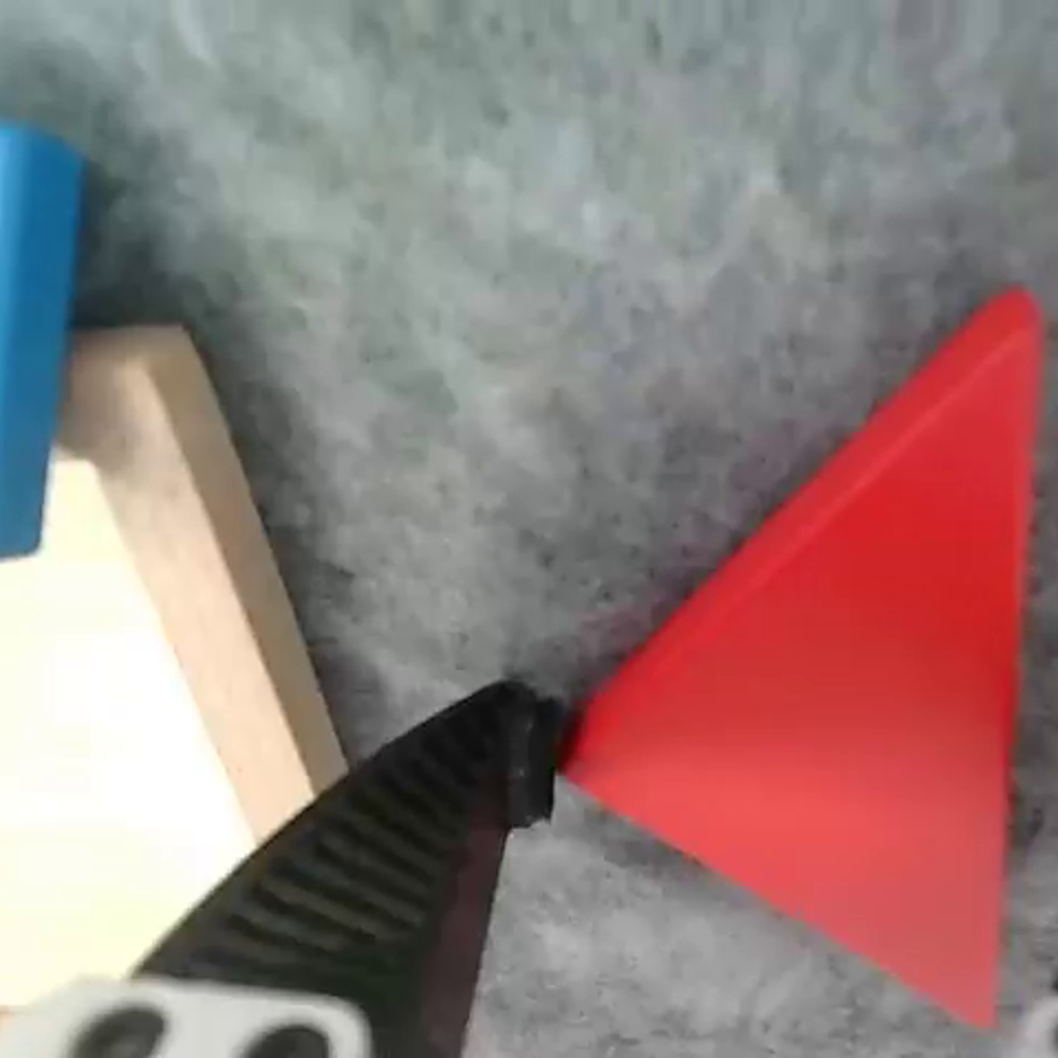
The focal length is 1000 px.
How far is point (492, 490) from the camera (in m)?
0.102
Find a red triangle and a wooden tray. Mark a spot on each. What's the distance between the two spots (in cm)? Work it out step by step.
Red triangle: at (865, 730), depth ≈ 10.4 cm
Wooden tray: at (190, 552), depth ≈ 9.8 cm
Difference across the image ≈ 7.0 cm
Depth difference = 10.4 − 9.8 = 0.6 cm
Total distance = √(difference across the image² + depth difference²) = √(7.0² + 0.6²) = 7.0 cm
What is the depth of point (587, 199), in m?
0.086
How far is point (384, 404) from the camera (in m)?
0.098
